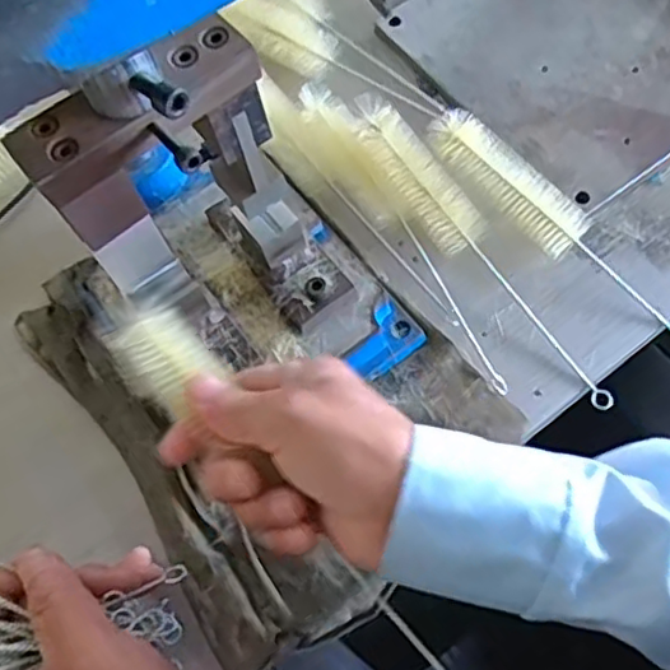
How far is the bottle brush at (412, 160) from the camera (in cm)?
47.8
